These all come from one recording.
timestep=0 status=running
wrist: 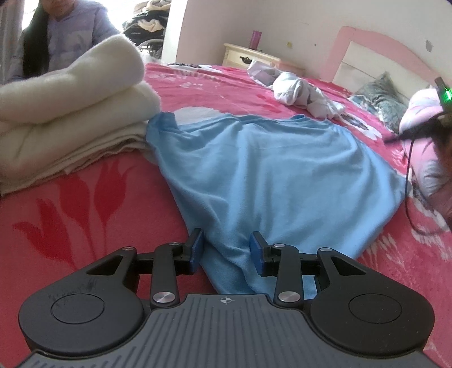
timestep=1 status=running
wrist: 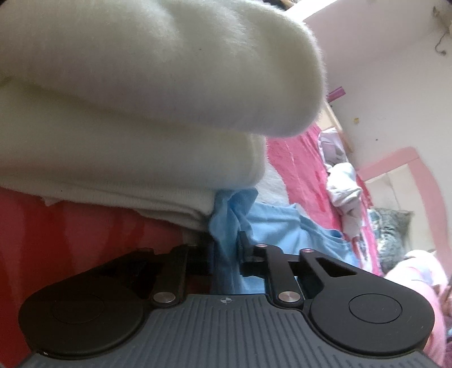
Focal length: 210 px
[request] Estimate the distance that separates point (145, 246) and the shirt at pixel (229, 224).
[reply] 5.7cm
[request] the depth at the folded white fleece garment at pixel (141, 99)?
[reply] 6.7cm
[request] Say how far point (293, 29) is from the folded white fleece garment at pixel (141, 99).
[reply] 6.8cm
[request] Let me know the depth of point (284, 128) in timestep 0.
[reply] 36.2cm
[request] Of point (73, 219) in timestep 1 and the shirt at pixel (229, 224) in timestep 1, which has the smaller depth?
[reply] Point (73, 219) in timestep 1
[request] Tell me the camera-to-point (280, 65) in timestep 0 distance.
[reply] 119.2cm
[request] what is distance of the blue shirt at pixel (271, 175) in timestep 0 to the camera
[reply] 23.0cm
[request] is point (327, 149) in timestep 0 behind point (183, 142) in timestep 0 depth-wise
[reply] Yes
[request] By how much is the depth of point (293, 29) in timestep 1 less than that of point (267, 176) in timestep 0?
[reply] 15.7cm
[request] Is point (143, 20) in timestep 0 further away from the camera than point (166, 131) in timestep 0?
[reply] Yes
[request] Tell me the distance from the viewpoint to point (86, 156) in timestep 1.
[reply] 7.7cm
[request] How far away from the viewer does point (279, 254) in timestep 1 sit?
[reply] 9.5cm
